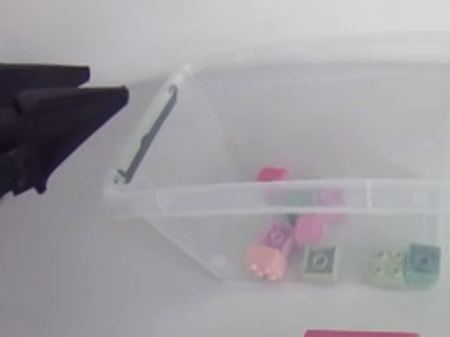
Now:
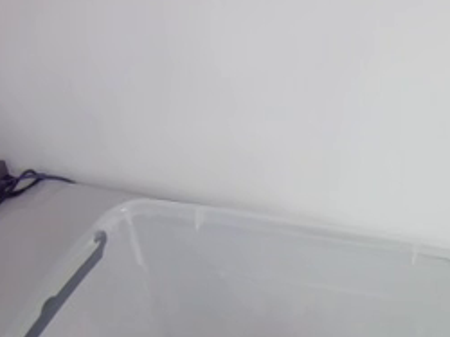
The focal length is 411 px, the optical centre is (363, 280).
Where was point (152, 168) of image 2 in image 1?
[186, 54]
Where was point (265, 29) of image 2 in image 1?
out of view
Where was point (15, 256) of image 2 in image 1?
[86, 160]
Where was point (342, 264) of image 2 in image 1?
[343, 60]
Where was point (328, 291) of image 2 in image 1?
[339, 82]
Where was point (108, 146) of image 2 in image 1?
[143, 50]
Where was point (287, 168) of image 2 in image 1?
[300, 21]
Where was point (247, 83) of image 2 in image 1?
out of view
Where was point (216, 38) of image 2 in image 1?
out of view
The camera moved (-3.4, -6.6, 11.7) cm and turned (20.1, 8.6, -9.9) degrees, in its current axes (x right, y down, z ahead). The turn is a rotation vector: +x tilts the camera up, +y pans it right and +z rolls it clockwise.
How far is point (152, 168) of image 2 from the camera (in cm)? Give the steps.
Match in image 1: (186, 54)
Lens distortion: too large to triangulate
Depth by eye ≈ 56.7 cm
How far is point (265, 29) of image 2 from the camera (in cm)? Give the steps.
Match in image 1: out of view, so can't triangulate
Depth by eye ≈ 39.6 cm
